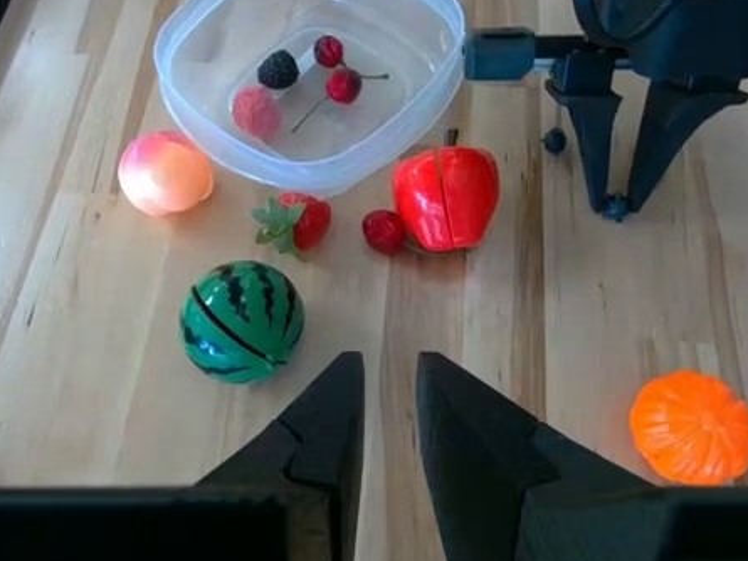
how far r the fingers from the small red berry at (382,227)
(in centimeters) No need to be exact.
Close to 20 cm.

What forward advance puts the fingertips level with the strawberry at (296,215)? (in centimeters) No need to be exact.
About 20 cm along the axis.

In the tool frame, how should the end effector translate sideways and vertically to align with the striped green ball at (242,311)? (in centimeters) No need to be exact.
Aligning the claw with the striped green ball at (242,311) in the gripper's own frame takes 6 cm to the left and 4 cm down.

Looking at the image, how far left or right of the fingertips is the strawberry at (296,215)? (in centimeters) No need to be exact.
Maybe 4 cm to the left.

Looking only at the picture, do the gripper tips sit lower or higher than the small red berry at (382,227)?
In the picture, the gripper tips appear lower than the small red berry at (382,227).

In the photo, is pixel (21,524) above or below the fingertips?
Pixel (21,524) appears below the fingertips in the photo.

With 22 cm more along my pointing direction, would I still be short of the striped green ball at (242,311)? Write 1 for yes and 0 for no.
0

